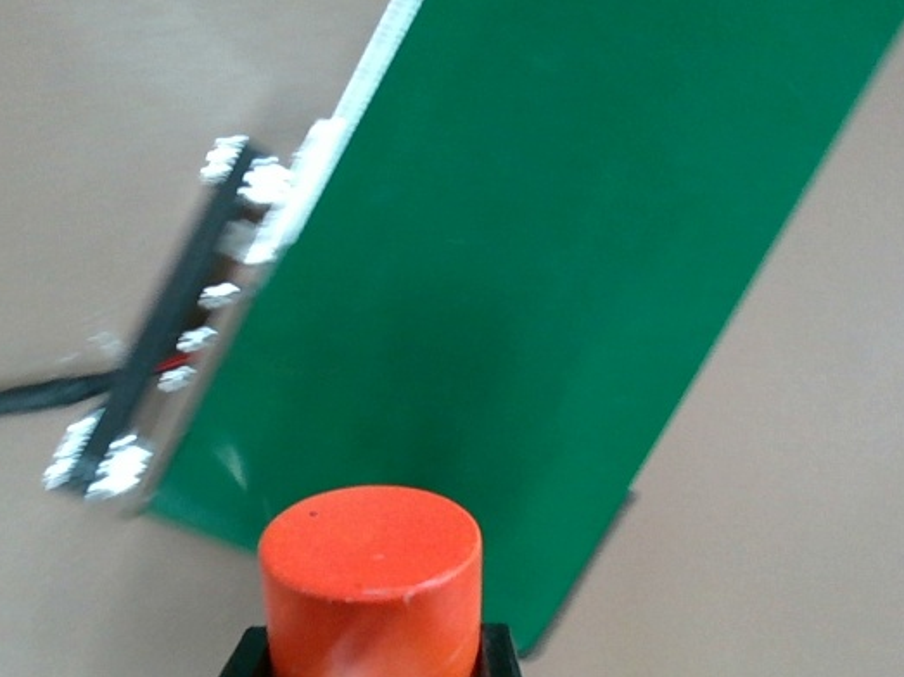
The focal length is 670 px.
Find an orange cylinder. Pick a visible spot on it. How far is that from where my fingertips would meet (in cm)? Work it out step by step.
Where the fingertips would meet: at (378, 661), depth: about 16.4 cm
Orange cylinder: at (370, 569), depth: about 12.5 cm
Forward = object depth - fingertip depth = 12.5 - 16.4 = -3.9 cm
Right of the fingertips: about 0.1 cm
Down from the fingertips: about -3.2 cm
Distance = sqrt(forward^2 + right^2 + down^2) = sqrt((-3.9)^2 + 0.1^2 + (-3.2)^2) = 5.0 cm
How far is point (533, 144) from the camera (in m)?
0.204
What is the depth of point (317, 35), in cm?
24.5
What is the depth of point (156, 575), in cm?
28.3
